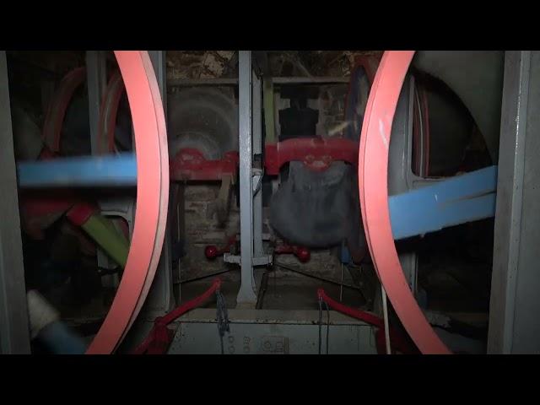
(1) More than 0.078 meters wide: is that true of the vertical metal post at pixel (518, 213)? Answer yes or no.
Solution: Yes
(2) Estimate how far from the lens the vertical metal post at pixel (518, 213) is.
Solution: Maybe 1.4 meters.
